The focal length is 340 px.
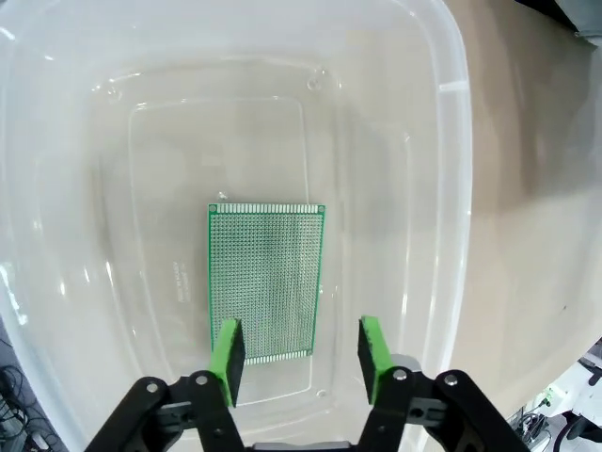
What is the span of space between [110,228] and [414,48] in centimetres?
25.4

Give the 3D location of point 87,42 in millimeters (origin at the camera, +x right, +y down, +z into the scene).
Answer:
(-134, -118, 159)

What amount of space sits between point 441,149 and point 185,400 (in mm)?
151

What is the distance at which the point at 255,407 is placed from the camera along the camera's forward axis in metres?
0.260

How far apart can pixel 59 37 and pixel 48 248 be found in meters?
0.139

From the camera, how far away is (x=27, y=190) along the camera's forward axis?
16.9 cm

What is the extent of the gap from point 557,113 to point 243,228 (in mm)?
372

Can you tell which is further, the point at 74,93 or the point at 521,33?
the point at 521,33

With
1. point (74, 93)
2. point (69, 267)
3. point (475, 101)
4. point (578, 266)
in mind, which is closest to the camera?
point (74, 93)

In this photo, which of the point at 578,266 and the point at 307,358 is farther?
the point at 578,266

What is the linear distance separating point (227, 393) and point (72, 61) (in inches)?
8.15

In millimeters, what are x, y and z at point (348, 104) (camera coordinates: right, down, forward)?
(32, -87, 221)

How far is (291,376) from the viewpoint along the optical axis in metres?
0.262

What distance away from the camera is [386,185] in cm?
24.6

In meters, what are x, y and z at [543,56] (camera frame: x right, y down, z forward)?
(0.272, -0.195, 0.275)

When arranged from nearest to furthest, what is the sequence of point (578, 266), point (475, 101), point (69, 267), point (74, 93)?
1. point (74, 93)
2. point (69, 267)
3. point (475, 101)
4. point (578, 266)

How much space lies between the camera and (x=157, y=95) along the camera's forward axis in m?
0.184

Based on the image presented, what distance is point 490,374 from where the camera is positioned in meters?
0.363

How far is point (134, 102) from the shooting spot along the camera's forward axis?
0.592 ft

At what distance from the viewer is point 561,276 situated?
1.217 ft

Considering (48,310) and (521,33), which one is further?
(521,33)

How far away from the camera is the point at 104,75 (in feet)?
0.554

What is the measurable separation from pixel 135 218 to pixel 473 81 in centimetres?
28.9
